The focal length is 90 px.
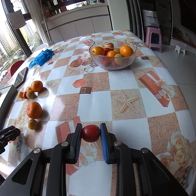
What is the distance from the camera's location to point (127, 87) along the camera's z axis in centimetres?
18.8

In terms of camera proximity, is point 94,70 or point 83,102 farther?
point 94,70

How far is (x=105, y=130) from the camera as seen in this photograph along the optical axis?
9.8 cm

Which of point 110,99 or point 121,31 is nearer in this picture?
point 110,99

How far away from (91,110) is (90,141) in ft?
0.234

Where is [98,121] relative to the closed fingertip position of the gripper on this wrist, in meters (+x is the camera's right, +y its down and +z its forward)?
(0.009, -0.004, 0.027)

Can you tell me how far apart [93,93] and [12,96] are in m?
0.327

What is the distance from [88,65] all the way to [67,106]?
0.146m

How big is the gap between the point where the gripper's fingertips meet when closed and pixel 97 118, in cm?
3.3

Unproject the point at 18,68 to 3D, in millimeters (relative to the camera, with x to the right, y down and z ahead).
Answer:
(-924, -371, 744)

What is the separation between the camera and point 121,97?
0.177 metres

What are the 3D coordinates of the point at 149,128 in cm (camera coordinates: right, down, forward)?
(8.7, 4.8, 13.1)

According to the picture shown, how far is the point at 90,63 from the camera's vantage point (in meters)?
0.267

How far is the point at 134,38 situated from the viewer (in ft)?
1.139

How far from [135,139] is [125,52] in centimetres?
18.4

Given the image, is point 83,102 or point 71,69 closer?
point 83,102

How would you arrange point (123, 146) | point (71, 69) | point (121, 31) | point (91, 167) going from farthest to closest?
point (121, 31), point (71, 69), point (91, 167), point (123, 146)

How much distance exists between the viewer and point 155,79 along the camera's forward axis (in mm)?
186

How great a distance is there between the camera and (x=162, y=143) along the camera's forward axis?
108mm

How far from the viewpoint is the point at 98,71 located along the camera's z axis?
23.6cm

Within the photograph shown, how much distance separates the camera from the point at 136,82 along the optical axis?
19.4 centimetres

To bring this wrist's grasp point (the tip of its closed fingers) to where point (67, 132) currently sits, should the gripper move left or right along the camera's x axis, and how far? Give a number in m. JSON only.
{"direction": "left", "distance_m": 0.044}

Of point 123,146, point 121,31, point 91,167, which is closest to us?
point 123,146

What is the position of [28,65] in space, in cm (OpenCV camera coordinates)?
(-41.3, -20.7, 41.6)

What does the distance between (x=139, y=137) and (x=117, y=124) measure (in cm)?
4.1

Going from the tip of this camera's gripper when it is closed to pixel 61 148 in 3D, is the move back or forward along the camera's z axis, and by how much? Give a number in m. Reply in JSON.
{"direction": "back", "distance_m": 0.063}

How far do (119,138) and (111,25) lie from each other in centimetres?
163.3
